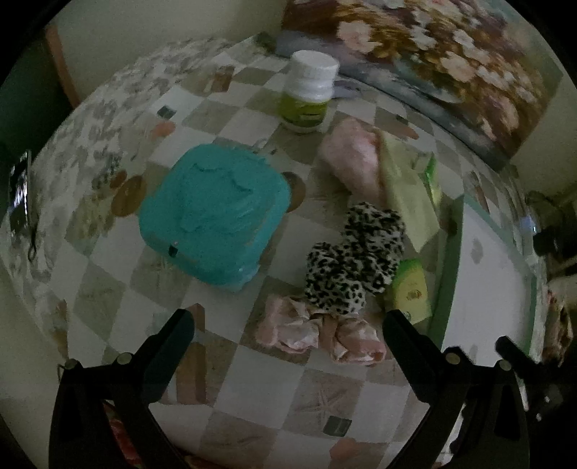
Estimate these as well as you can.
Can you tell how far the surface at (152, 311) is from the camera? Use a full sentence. Looking through the camera, the surface at (152, 311) is about 19.1 cm away.
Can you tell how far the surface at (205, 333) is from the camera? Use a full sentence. Looking through the camera, the surface at (205, 333) is about 19.4 cm away.
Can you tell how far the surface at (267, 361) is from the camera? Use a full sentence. Looking through the camera, the surface at (267, 361) is about 19.4 cm away.
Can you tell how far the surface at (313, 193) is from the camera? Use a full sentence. Looking through the camera, the surface at (313, 193) is about 25.7 cm away.
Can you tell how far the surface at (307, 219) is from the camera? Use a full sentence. Looking through the camera, the surface at (307, 219) is about 24.6 cm away.
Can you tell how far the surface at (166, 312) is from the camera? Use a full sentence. Looking through the camera, the surface at (166, 312) is about 19.4 cm away.
